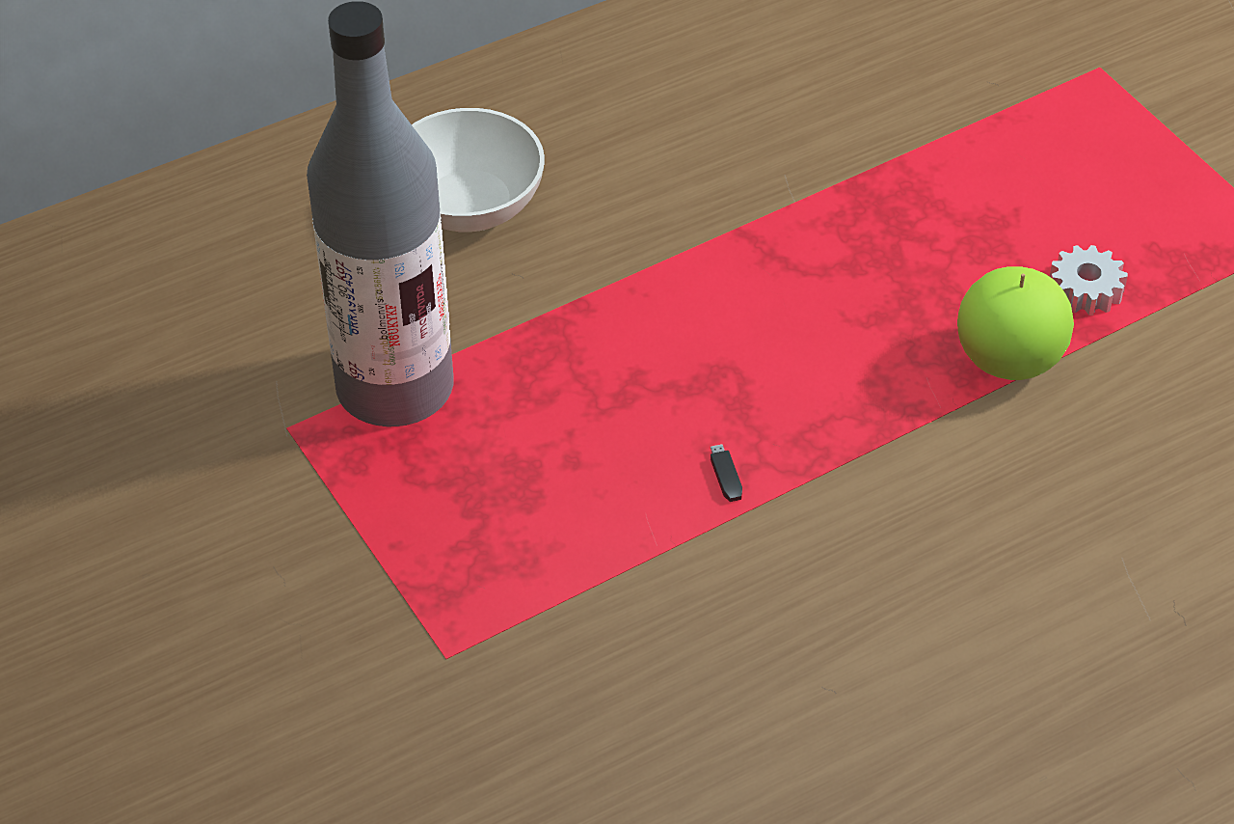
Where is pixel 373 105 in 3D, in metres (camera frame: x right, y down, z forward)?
(-0.137, -0.173, 1.431)

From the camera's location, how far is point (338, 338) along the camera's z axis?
1.559m

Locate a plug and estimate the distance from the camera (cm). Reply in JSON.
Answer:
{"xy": [726, 473], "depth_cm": 156.9}

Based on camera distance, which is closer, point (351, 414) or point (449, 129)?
point (351, 414)

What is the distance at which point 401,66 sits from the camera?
204.4cm

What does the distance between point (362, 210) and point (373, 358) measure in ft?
0.411

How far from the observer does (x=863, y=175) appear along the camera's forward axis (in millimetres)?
1752

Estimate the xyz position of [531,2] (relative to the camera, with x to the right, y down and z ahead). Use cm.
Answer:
(-7.0, -33.4, 207.0)

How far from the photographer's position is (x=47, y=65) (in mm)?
1862

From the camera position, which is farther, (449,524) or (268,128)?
(268,128)

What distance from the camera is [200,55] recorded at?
6.330 ft

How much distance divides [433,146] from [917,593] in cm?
48.1

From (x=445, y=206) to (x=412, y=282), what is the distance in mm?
224

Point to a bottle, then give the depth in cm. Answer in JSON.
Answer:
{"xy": [379, 238], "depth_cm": 147.8}

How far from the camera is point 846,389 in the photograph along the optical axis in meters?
1.622

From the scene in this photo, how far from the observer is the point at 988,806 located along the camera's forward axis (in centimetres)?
141.8

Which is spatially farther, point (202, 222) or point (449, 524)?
point (202, 222)

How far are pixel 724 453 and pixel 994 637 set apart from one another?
207 millimetres

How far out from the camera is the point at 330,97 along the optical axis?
6.652 ft
